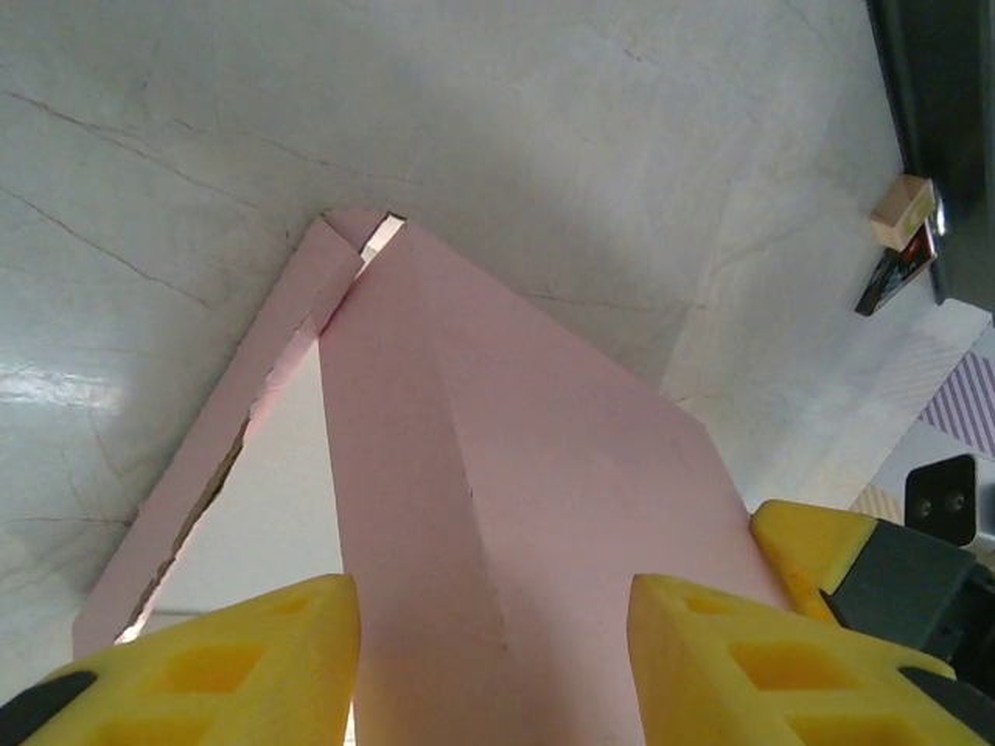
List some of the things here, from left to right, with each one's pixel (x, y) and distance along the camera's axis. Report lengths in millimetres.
- pink cardboard box: [502, 484]; 113 mm
- black plastic object: [896, 269]; 367 mm
- black plastic object: [905, 586]; 206 mm
- small wooden block: [908, 202]; 318 mm
- black plastic object: [936, 62]; 248 mm
- black plastic object: [941, 496]; 270 mm

